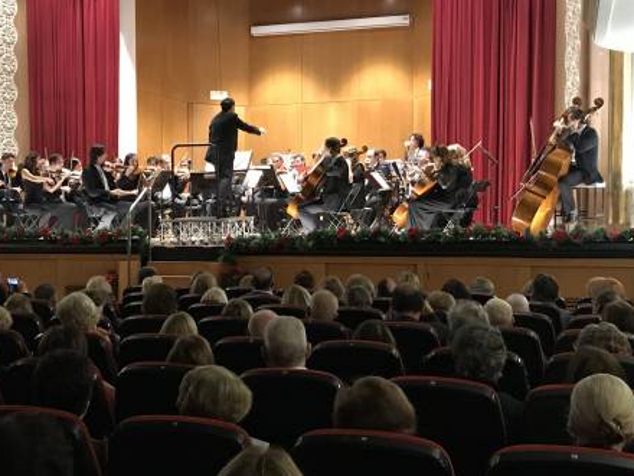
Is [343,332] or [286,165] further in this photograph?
[286,165]

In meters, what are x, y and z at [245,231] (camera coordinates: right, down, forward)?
(-0.91, -0.08, 12.78)

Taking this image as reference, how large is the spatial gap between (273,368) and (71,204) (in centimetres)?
995

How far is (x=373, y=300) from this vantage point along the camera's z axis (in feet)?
22.6

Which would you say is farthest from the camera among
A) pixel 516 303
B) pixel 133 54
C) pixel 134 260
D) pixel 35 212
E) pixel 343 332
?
pixel 133 54

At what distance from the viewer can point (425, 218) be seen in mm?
11429

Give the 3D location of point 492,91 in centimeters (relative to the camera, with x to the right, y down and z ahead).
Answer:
(252, -211, 1491)

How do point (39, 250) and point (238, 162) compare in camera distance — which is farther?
point (238, 162)

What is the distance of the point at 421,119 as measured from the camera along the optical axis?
18.2 m

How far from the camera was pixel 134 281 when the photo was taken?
10.4 m

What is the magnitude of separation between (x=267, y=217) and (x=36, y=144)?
5.51 m

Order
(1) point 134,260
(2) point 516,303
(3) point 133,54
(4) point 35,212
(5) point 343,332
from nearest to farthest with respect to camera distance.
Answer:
(5) point 343,332 → (2) point 516,303 → (1) point 134,260 → (4) point 35,212 → (3) point 133,54

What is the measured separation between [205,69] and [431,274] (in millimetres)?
10318

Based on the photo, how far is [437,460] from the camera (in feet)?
7.65

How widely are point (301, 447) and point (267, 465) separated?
2.72 feet

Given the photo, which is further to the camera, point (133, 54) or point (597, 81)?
point (133, 54)

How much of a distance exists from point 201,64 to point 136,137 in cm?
270

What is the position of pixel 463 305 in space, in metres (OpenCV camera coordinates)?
(0.68, 0.32, 4.81)

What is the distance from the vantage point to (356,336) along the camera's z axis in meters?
4.52

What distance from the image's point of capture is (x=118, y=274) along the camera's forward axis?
10.5m

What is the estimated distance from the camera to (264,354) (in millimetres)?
4085

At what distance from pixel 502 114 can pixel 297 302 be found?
31.6 feet

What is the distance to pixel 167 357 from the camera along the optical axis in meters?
4.03
